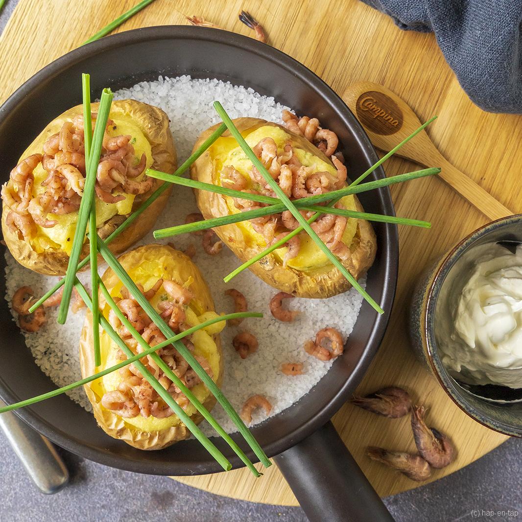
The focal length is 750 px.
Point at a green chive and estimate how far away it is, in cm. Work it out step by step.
Location: (92, 216)
Edge pixels: (85, 74), (98, 365)
Apparent span = sqrt((98 - 85)^2 + (365 - 74)^2) = 291 px
Actual span: about 15.6 cm
Distance from the camera = focal length * actual span / apparent span = 750 * 15.6 / 291 = 40.2 cm
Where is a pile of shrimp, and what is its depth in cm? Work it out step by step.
Location: (292, 188)
Edge pixels: (284, 111), (298, 252)
Apparent span = sqrt((298 - 284)^2 + (252 - 111)^2) = 142 px
Actual span: about 8.3 cm
Distance from the camera = focal length * actual span / apparent span = 750 * 8.3 / 142 = 43.8 cm
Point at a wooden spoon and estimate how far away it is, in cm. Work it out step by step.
Location: (417, 150)
Edge pixels: (348, 87), (504, 216)
Apparent span = sqrt((504 - 348)^2 + (216 - 87)^2) = 202 px
Actual span: about 13.3 cm
Distance from the camera = focal length * actual span / apparent span = 750 * 13.3 / 202 = 49.4 cm
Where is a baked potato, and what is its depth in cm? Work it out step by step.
Location: (134, 390)
Edge pixels: (134, 446), (171, 247)
Apparent span = sqrt((171 - 134)^2 + (446 - 247)^2) = 202 px
Actual span: about 12.2 cm
Distance from the camera = focal length * actual span / apparent span = 750 * 12.2 / 202 = 45.3 cm
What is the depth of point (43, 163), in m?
0.433
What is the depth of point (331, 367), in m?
0.494
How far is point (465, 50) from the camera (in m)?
0.467
